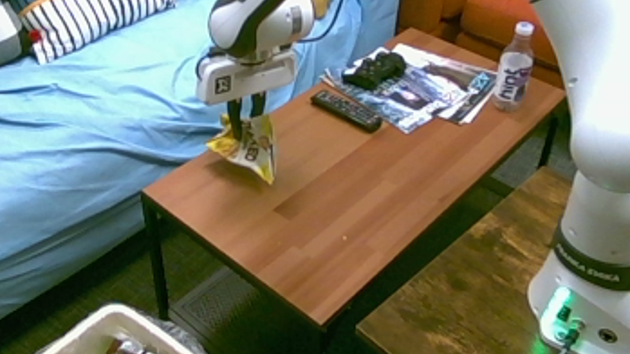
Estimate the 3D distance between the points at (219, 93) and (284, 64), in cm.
14.4
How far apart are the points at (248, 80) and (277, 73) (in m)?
0.06
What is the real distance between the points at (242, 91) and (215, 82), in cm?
6.5
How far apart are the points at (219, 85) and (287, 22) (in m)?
0.20
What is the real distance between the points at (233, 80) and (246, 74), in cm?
2.8
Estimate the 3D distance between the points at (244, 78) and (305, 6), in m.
0.20
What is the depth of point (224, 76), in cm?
125.8
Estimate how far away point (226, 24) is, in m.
1.09
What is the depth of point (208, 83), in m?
1.24
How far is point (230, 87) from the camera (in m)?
1.27
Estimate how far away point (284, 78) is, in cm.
134.0
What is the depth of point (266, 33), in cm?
110.5
